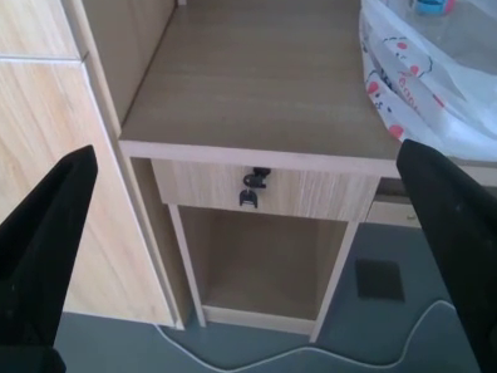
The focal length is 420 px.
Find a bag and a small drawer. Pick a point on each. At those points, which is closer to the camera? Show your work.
Bag: pixel (478, 73), depth: about 33.5 cm
Small drawer: pixel (303, 194), depth: about 49.1 cm
Comparison: 33.5 < 49.1
Closer: bag
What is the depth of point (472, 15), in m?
0.517
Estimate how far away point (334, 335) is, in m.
0.916
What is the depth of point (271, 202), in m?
0.512
